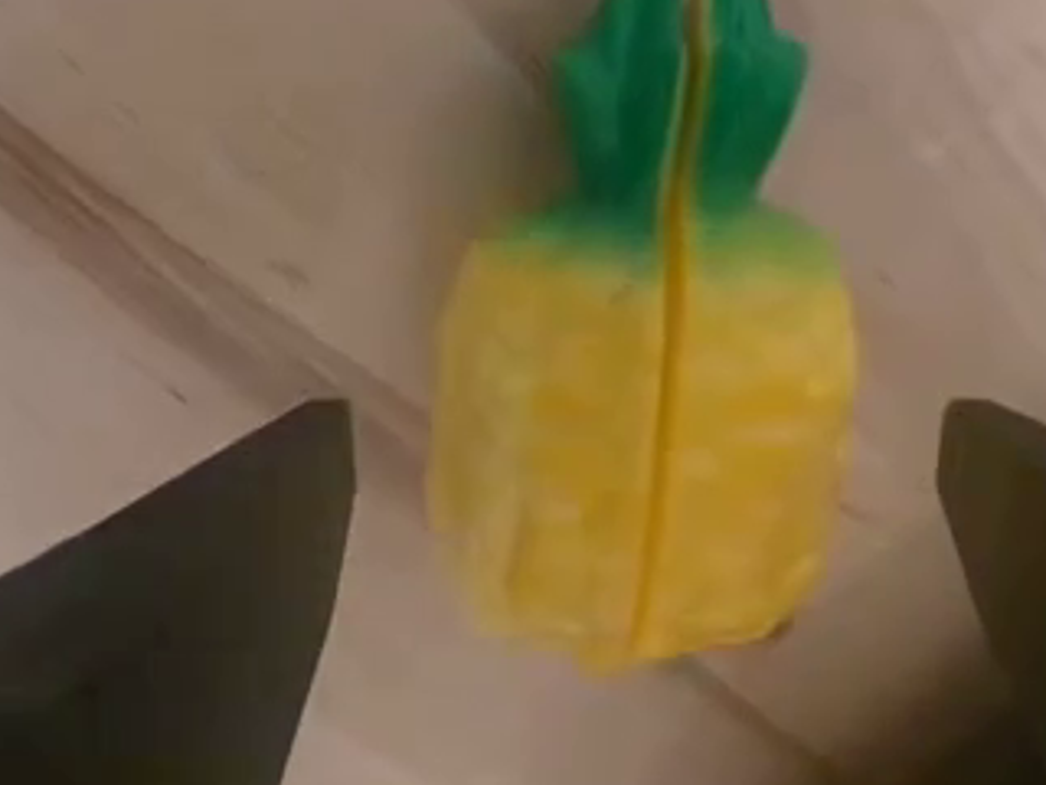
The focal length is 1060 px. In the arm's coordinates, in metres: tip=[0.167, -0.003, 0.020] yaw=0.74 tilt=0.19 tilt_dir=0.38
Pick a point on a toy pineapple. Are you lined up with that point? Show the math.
Toy pineapple: pixel (648, 331)
Spot straight below the gripper: (666, 430)
Error right in the image ≈ -0.002 m
Error up in the image ≈ 0.011 m
Image right, in the arm's axes = (cos(yaw), sin(yaw)) = (cos(0.74), sin(0.74)) = (0.738, 0.674)
Image up, in the arm's axes = (-sin(yaw), cos(yaw)) = (-0.674, 0.738)
Move = error right * image right + error up * image up = -0.002 * (0.738, 0.674) + 0.011 * (-0.674, 0.738) = (-0.009, 0.007) m
Goal = tip + move = (0.167, -0.003) + (-0.009, 0.007) = (0.158, 0.004) m
Distance to move = sqrt((-0.009)^2 + 0.007^2) = 0.011 m
Lined up (within 0.02 m)? 0.011 < 0.02, so yes
